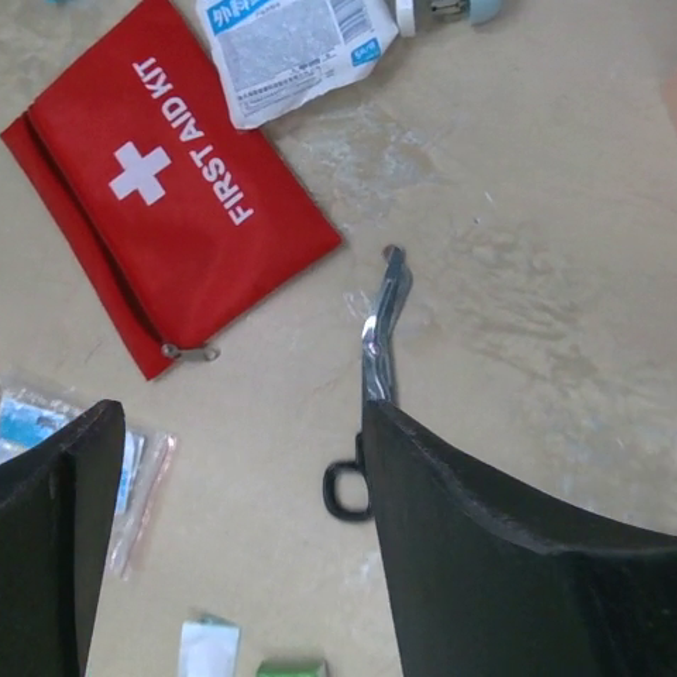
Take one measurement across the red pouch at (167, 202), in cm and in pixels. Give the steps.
Actual size ≈ 18.0 cm
Edge pixels: (70, 67), (245, 310)
Apparent size = √((245 − 70)² + (310 − 67)²) = 299 px
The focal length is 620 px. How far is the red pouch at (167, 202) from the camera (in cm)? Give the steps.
Distance from the camera = focal length × actual size / apparent size = 620 × 18.0 / 299 = 37.3 cm
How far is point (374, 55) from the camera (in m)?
0.310
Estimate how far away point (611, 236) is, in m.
0.292
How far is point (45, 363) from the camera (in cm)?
39.1
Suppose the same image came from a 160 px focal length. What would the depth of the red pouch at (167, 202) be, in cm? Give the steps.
Distance from the camera = focal length × actual size / apparent size = 160 × 18.0 / 299 = 9.6 cm
